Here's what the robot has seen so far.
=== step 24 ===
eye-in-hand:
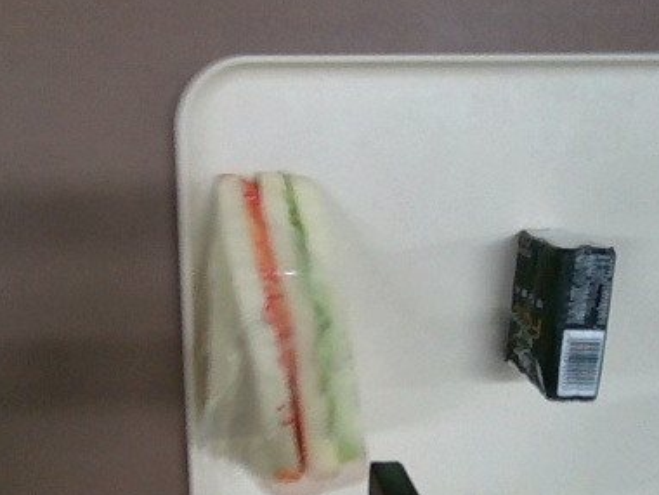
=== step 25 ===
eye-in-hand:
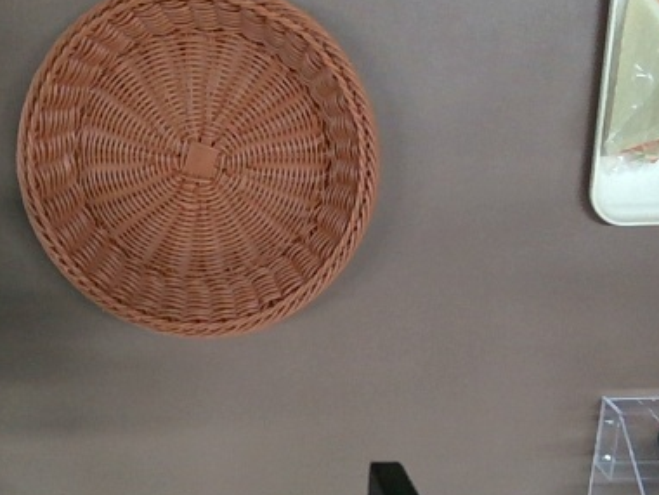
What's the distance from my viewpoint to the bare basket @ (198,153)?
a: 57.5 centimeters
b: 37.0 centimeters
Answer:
a
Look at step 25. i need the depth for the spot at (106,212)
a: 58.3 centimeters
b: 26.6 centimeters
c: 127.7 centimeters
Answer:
a
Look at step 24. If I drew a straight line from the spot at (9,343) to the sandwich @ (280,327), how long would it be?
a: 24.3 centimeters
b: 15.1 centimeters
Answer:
b
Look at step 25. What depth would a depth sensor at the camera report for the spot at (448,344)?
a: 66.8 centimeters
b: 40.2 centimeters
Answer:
a
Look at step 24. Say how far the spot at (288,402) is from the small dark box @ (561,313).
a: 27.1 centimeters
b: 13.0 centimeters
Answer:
b
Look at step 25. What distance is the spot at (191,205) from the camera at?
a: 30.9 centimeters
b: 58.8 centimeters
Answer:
b
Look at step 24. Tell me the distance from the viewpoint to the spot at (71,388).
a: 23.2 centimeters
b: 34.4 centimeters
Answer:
b
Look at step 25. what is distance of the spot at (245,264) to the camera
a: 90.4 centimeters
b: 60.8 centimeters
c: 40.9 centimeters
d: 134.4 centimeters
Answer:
b
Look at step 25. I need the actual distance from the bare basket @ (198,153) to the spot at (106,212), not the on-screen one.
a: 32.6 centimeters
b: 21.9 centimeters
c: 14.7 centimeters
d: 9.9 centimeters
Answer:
d
